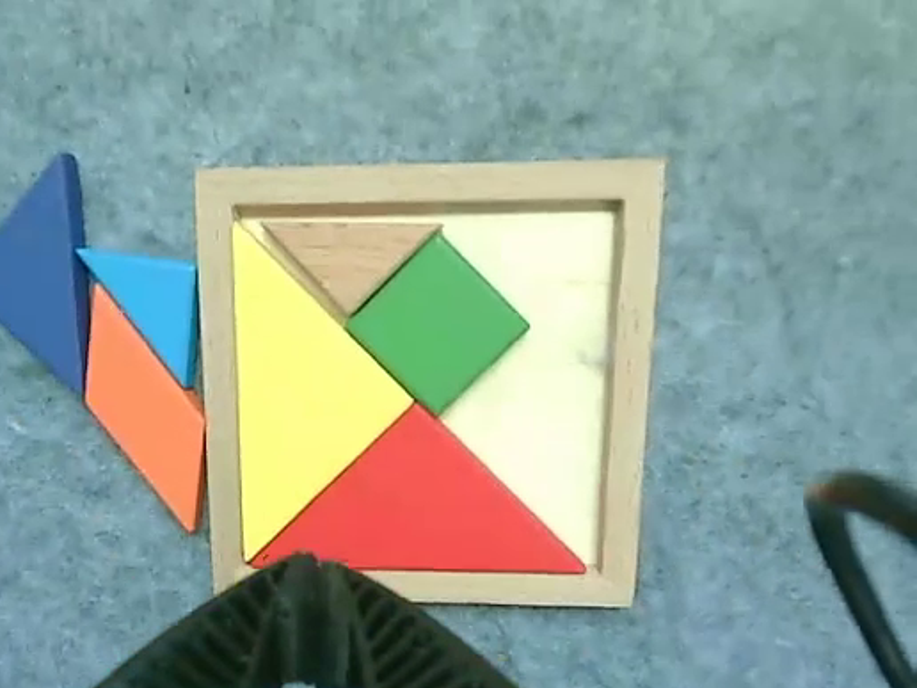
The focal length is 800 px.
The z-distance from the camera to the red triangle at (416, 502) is 223 mm.
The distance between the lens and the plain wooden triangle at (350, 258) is 211 mm.
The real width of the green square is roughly 34 mm.
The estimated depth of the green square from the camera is 211 mm.
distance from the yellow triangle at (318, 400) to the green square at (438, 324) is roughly 39 mm
